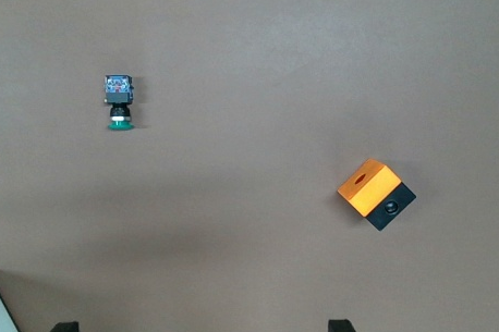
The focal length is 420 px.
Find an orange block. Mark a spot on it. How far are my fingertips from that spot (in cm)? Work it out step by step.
Where the fingertips would meet: at (204, 328), depth ~ 16.4 cm
Orange block: at (368, 186), depth ~ 58.3 cm
Ahead = object depth - fingertip depth = 58.3 - 16.4 = 41.9 cm
Right of the fingertips ~ 19.9 cm
Down from the fingertips ~ -4.3 cm
Distance = sqrt(ahead**2 + right**2 + down**2) = sqrt(41.9**2 + 19.9**2 + (-4.3)**2) = 46.6 cm
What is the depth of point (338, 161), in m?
0.652
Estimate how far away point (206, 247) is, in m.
0.680
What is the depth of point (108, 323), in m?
0.707
